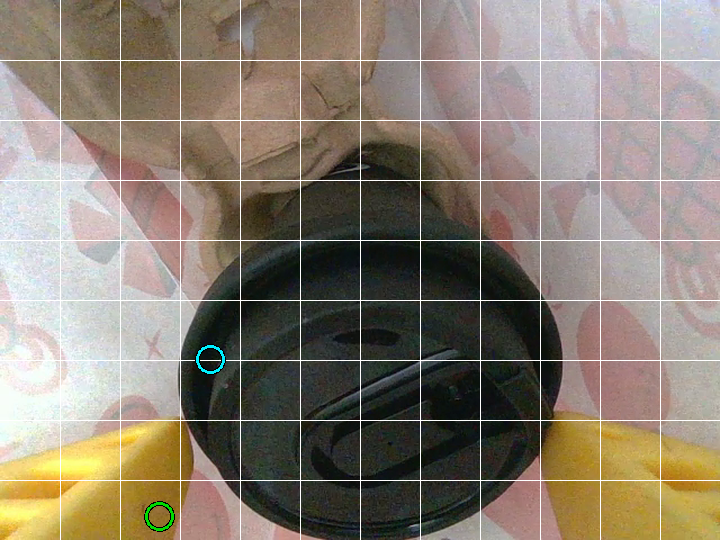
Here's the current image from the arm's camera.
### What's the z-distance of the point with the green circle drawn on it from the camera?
8.1 centimeters

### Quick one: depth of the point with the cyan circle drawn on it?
9.2 centimeters

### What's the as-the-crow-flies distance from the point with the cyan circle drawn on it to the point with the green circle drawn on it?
3.0 centimeters

